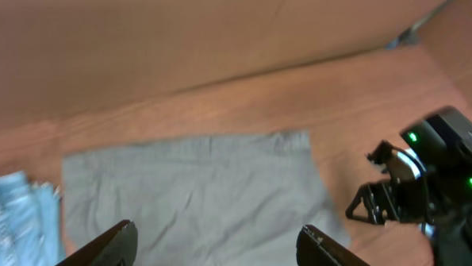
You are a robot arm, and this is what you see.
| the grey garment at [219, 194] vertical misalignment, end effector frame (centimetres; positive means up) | -25.3 |
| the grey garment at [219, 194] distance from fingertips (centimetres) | 43.5 |
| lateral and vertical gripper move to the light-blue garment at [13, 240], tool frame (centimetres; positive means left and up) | [31.0, -22.8] |
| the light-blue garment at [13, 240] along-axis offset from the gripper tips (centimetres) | 20.8 |
